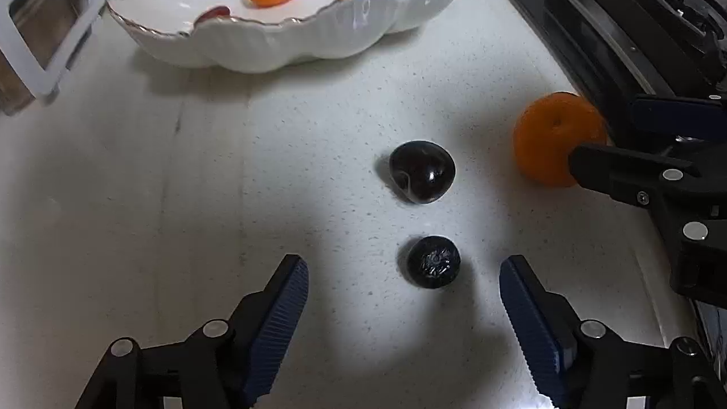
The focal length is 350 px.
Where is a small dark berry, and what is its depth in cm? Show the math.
Pixel: (433, 262)
Opposite edges: (405, 262), (460, 262)
Size in pixels = 460 - 405 = 55 px
Real size ≈ 2.2 cm
Distance from the camera = focal length · real size / size in pixels = 350 · 2.2 / 55 = 14.0 cm
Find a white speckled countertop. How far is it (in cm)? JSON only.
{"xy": [122, 215], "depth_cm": 15.2}
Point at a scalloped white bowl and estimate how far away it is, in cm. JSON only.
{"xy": [316, 42], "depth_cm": 15.8}
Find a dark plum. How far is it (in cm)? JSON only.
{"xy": [423, 171], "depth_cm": 14.8}
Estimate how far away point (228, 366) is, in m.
0.07
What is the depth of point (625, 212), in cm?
16.1
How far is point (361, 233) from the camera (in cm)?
15.4
